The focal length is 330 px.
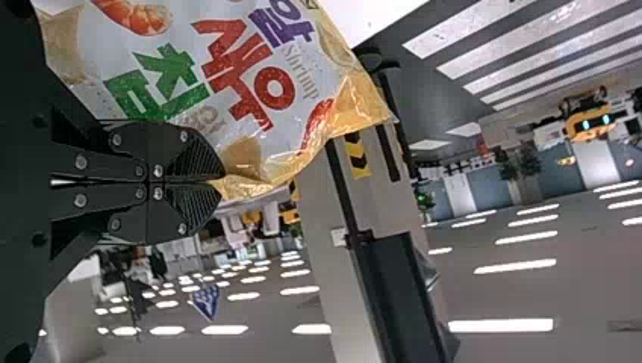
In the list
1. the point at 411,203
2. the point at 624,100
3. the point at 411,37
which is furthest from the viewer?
the point at 624,100

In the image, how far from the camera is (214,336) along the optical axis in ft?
20.110

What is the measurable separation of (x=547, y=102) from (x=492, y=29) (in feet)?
13.500

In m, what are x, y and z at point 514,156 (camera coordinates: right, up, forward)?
(6.393, 0.802, 11.130)

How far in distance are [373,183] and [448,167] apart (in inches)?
392.16

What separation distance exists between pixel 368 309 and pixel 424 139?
541.3 centimetres

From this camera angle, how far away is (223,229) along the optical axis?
10326mm

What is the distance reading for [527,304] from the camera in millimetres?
3961

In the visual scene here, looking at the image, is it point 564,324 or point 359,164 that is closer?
point 359,164

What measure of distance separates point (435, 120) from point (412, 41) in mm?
2917

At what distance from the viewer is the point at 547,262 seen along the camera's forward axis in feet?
17.211

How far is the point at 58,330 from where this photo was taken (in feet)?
21.721

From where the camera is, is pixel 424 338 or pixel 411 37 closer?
pixel 424 338

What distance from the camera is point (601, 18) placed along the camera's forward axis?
2682 mm

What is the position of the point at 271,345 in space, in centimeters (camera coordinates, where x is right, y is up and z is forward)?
(-81.6, -249.2, 491.6)

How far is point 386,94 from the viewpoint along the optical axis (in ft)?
8.572

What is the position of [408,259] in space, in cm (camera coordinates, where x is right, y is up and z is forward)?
(37.4, -36.4, 150.3)

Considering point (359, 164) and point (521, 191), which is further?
point (521, 191)

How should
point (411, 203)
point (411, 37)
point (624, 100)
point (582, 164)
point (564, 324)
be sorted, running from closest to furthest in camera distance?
point (411, 37) < point (411, 203) < point (564, 324) < point (624, 100) < point (582, 164)

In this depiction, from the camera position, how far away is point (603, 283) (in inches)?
156.50

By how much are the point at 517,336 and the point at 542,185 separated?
9.352m

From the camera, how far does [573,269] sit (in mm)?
4695

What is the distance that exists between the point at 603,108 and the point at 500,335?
168.69 inches
